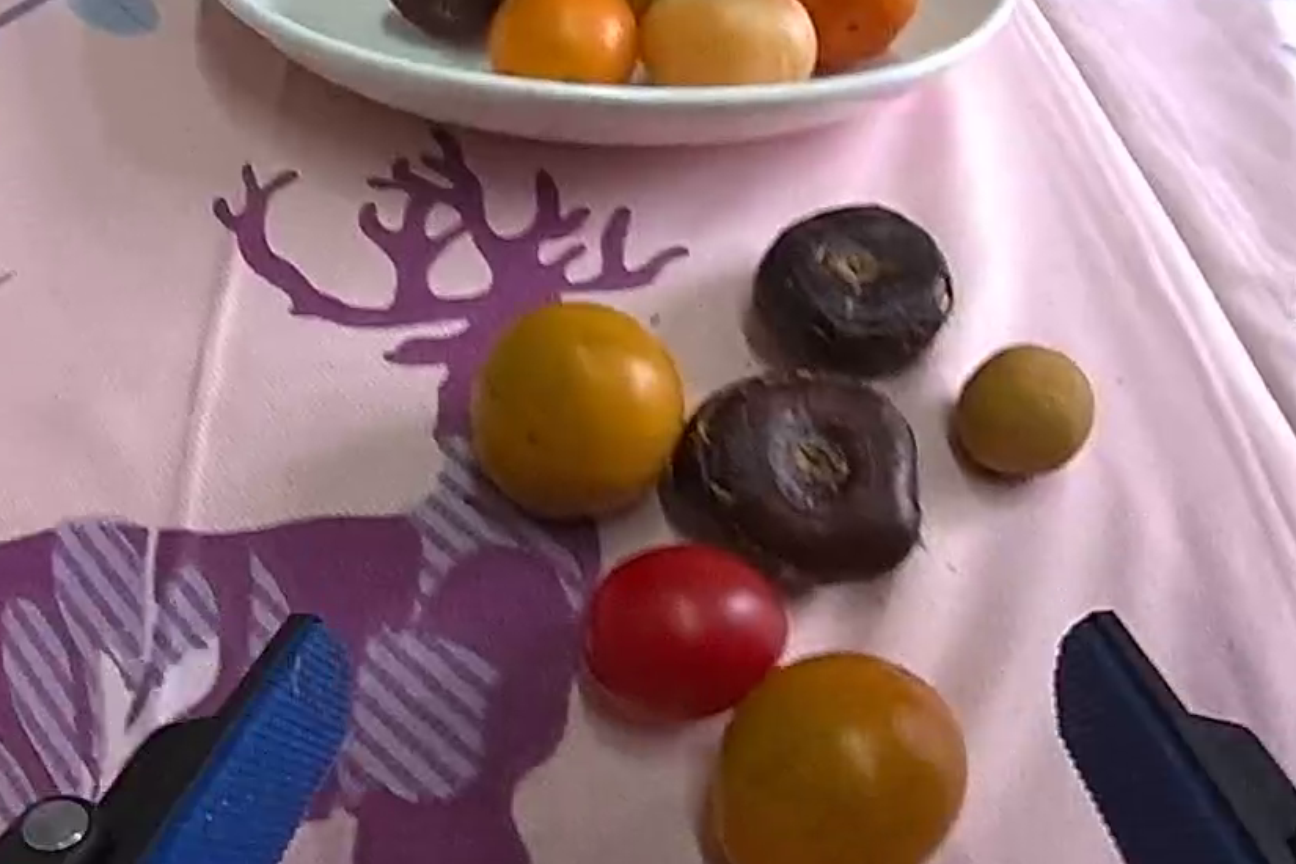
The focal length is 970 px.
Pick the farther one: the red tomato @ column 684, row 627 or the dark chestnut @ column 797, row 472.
The dark chestnut

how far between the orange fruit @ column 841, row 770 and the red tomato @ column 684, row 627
32 millimetres

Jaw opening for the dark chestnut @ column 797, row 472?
44 millimetres

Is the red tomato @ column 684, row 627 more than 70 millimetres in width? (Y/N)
N

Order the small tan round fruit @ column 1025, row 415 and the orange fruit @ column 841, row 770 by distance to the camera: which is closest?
The orange fruit

